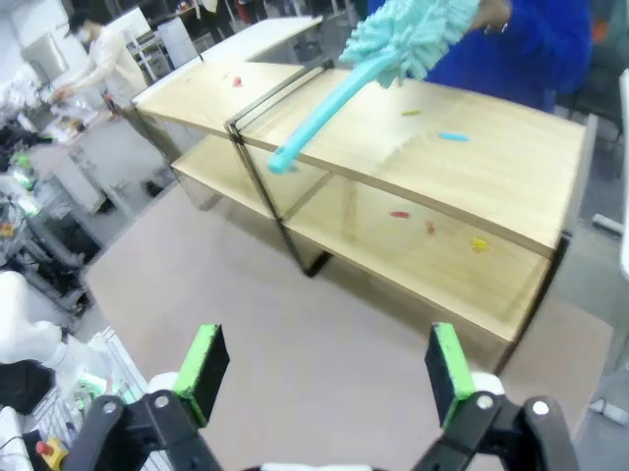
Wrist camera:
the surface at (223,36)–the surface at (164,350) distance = 4469 millimetres
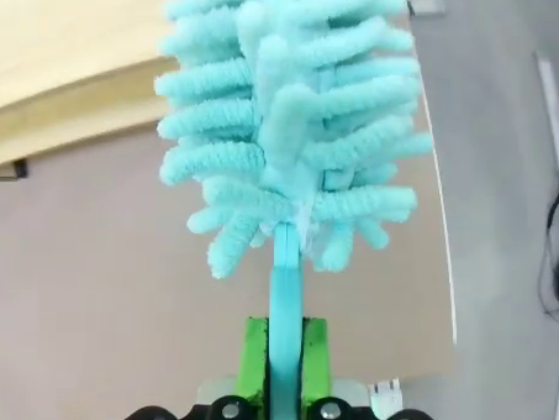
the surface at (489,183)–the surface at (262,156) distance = 1533 millimetres
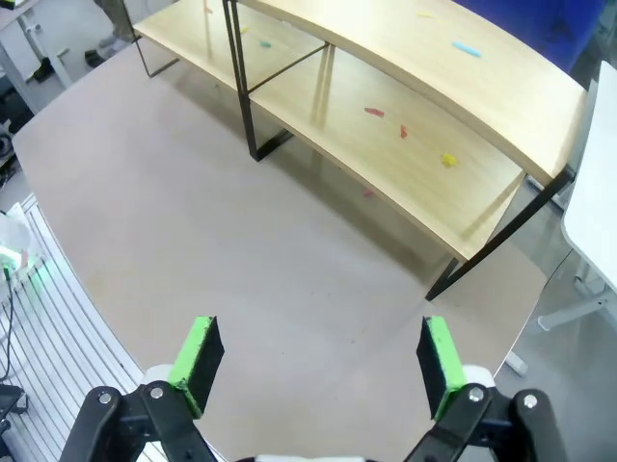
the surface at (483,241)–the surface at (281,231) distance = 320 millimetres
